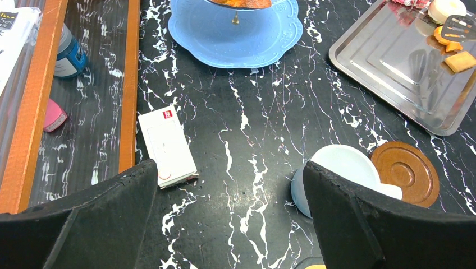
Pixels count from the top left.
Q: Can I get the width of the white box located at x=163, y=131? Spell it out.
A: Fifty-four millimetres
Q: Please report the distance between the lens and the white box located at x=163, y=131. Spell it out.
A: Three hundred forty-nine millimetres
